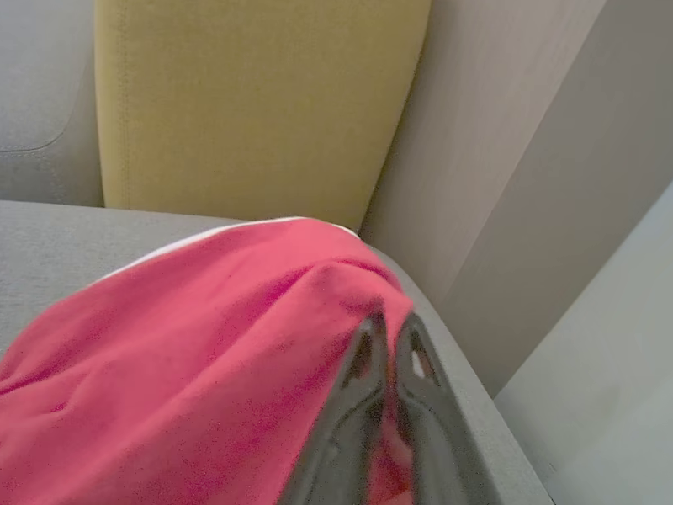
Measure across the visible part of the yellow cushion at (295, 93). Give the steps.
Physical span ≈ 30.2 cm
Edge pixels: (96, 93), (409, 93)
Span in pixels = 409 − 96 = 313 px
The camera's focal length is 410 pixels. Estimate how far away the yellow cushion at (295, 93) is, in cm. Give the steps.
Distance = focal length × physical span / span in pixels = 410 × 30.2 / 313 = 39.6 cm
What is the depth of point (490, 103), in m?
0.363
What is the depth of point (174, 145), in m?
0.392
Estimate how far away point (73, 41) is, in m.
0.624
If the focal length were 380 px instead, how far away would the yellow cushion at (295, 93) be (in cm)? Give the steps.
Distance = focal length × physical span / span in pixels = 380 × 30.2 / 313 = 36.7 cm
